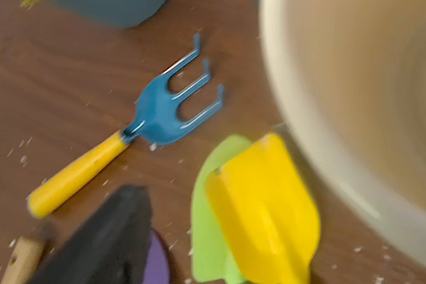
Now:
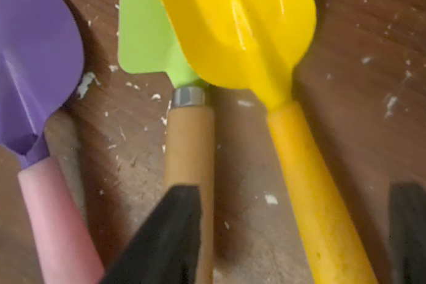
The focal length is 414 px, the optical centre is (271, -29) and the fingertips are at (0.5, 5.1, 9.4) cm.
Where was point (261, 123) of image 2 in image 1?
out of view
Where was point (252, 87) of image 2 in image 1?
[282, 282]
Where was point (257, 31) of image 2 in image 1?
[282, 238]
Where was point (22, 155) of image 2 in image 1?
out of view
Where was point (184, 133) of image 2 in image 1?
out of view
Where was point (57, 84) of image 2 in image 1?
out of view
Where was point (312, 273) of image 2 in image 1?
out of view
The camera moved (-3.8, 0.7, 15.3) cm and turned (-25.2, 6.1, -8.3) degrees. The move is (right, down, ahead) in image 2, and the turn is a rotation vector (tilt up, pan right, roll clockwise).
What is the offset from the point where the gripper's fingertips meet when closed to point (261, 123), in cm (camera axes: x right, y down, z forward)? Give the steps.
Match in image 1: out of view, so can't triangulate
Estimated depth ≈ 21.1 cm
Right of the camera ≈ -0.5 cm
Down from the camera ≈ 7.2 cm
From the fingertips = (right, down, depth) - fingertips = (-0.5, 7.2, 21.1) - (0.5, 5.1, 9.4) = (-1.0, 2.1, 11.7) cm
Between the fingers? no
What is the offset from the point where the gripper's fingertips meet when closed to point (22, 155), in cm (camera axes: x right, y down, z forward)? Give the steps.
Match in image 1: out of view, so can't triangulate
Estimated depth ≈ 21.0 cm
Right of the camera ≈ -12.7 cm
Down from the camera ≈ 8.7 cm
From the fingertips = (right, down, depth) - fingertips = (-12.7, 8.7, 21.0) - (0.5, 5.1, 9.4) = (-13.2, 3.6, 11.6) cm
Between the fingers? no
